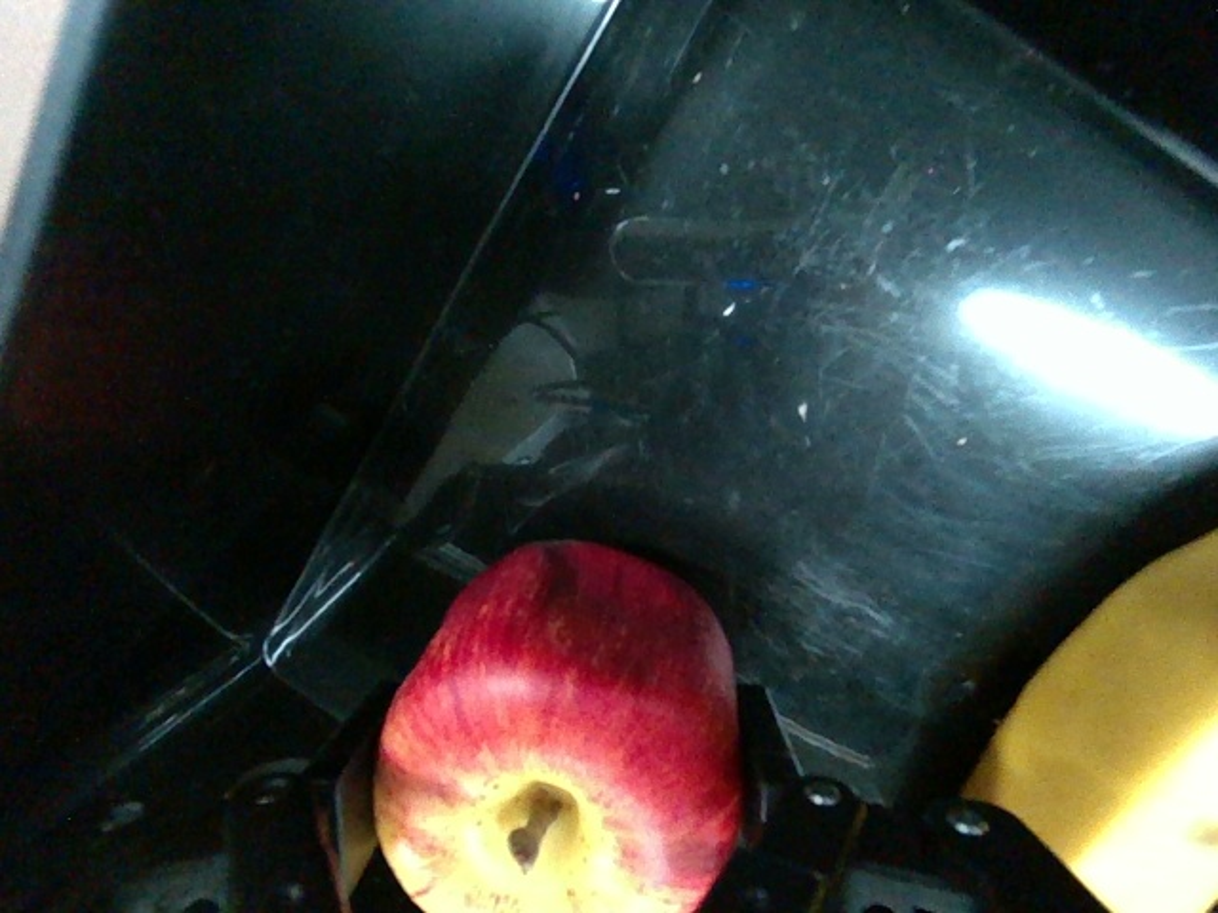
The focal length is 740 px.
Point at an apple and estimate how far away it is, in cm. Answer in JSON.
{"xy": [556, 733], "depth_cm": 11.9}
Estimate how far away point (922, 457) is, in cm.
15.6
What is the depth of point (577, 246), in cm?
15.6
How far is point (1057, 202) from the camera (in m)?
0.138
